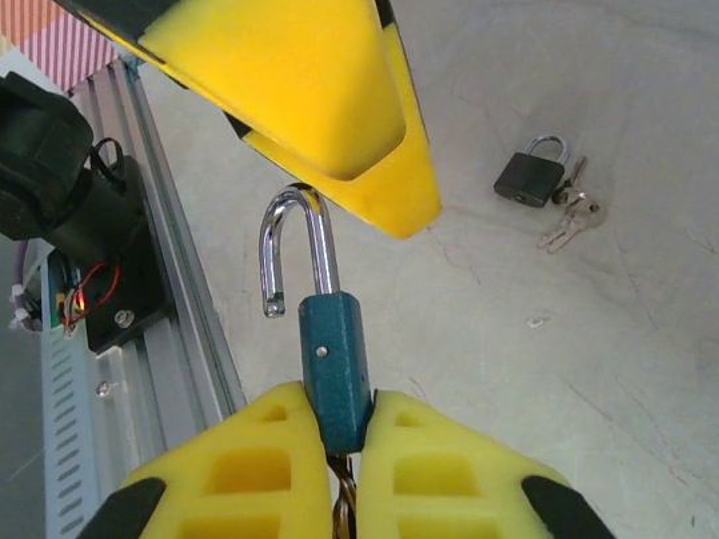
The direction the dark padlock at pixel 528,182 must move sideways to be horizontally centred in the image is left.
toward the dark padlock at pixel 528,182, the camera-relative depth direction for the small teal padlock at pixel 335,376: farther
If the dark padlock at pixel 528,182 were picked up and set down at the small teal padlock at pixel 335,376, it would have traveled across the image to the left.
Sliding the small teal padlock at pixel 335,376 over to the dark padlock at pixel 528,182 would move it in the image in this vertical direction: up.
